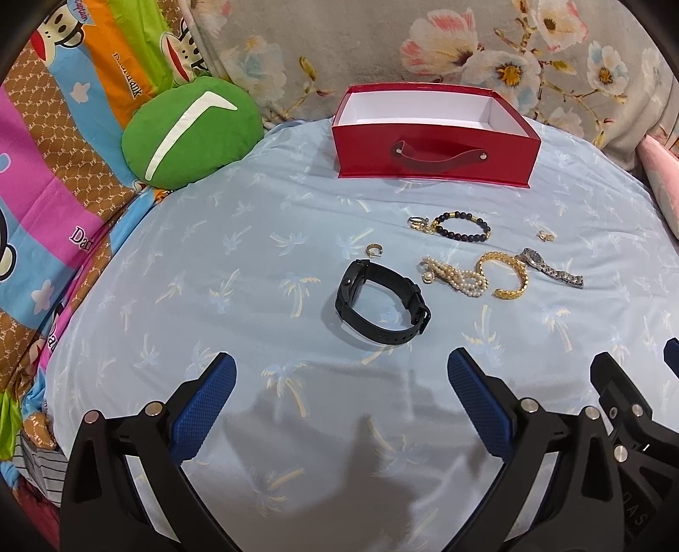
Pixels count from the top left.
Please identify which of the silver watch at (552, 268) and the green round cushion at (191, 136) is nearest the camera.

the silver watch

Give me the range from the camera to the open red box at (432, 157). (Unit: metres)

0.339 metres

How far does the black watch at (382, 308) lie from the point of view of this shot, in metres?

0.230 metres

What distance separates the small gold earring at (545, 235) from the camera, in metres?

0.260 metres

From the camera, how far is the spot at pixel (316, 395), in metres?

0.185 metres

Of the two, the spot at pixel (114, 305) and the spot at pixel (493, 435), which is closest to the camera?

the spot at pixel (493, 435)

